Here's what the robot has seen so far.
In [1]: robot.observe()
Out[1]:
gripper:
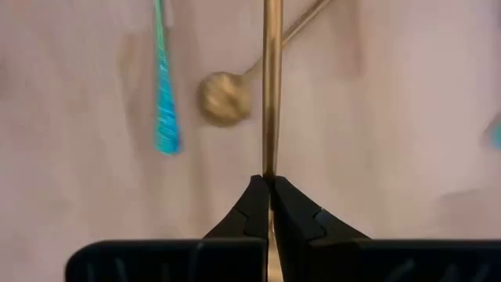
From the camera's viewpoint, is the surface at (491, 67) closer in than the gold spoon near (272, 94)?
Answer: No
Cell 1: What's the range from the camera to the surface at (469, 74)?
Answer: 197 millimetres
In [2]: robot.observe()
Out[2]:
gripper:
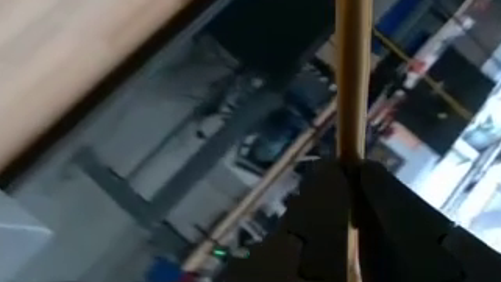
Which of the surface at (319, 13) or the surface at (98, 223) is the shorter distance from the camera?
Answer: The surface at (319, 13)
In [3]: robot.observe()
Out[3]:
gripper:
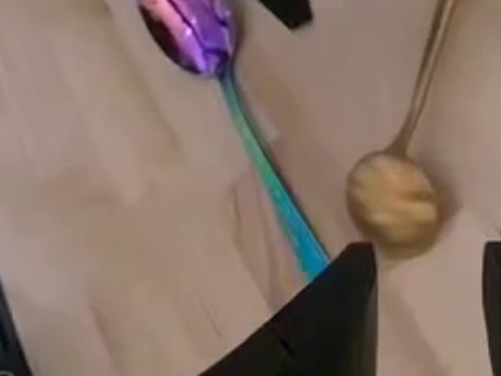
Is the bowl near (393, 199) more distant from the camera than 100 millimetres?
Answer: Yes
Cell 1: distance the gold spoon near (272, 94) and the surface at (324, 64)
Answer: 110 millimetres
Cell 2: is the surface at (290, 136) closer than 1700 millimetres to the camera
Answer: No
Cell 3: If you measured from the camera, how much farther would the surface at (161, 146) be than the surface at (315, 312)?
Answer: 257 millimetres
